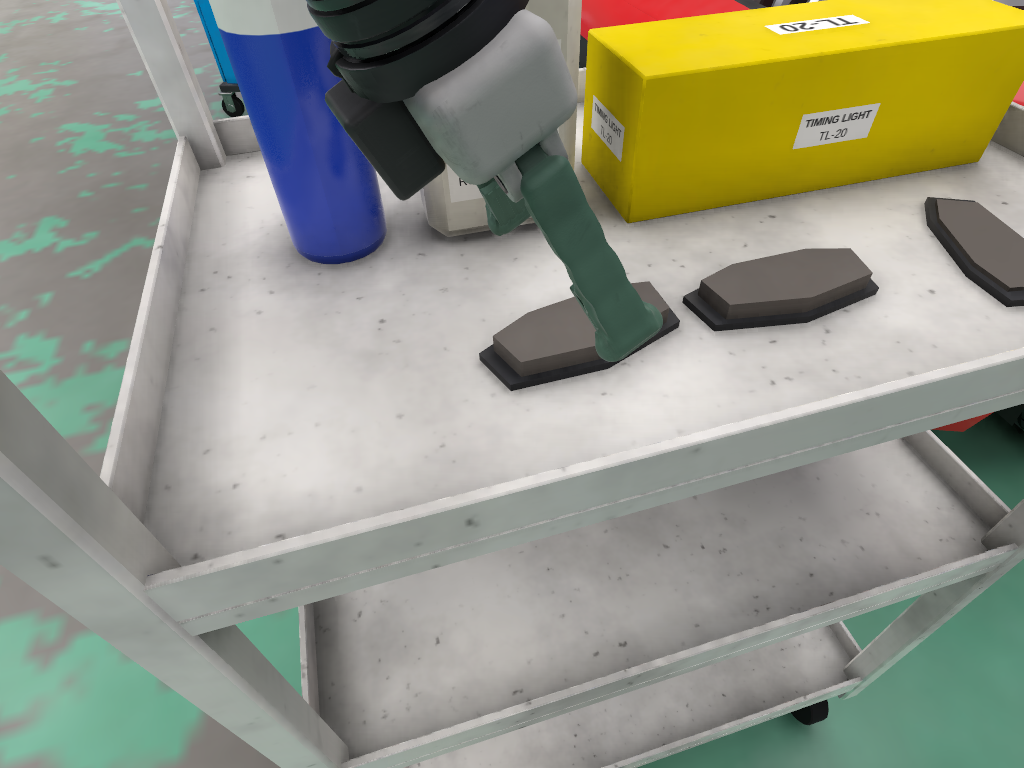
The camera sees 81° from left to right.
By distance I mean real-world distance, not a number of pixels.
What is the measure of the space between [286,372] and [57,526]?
0.16m

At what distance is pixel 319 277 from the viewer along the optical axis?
397mm

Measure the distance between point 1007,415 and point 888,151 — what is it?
3.057ft

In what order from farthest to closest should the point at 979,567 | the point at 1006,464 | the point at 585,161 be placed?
the point at 1006,464
the point at 979,567
the point at 585,161

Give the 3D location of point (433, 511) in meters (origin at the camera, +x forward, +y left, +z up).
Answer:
(0.236, 0.031, -0.050)

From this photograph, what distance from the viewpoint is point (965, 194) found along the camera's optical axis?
443 millimetres

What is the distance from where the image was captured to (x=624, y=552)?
578 mm

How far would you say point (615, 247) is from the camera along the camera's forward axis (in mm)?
410

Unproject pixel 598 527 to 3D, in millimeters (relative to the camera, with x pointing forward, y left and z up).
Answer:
(598, -87, -144)

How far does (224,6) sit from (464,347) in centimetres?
20.9

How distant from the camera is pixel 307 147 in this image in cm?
34.7

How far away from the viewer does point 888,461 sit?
2.104ft

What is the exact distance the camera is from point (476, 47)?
176 mm

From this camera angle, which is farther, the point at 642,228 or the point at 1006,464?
the point at 1006,464

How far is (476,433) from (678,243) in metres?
0.21

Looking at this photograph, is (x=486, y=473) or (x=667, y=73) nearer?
(x=486, y=473)

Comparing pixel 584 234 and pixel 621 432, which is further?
pixel 621 432

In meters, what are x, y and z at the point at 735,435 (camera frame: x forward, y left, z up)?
(0.259, -0.097, -0.022)

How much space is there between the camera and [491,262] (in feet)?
1.32

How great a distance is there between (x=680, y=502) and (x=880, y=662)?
396 millimetres

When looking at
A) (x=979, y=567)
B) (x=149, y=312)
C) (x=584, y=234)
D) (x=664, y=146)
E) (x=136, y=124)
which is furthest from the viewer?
(x=136, y=124)

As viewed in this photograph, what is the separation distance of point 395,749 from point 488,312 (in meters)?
0.33

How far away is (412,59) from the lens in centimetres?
17.4
